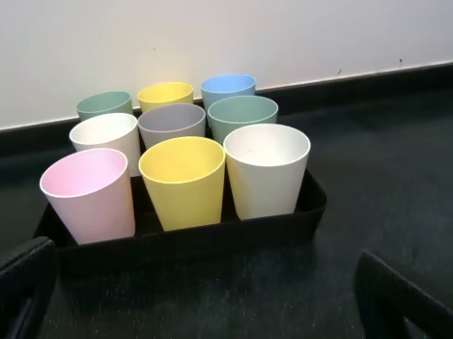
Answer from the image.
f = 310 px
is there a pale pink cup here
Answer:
Yes
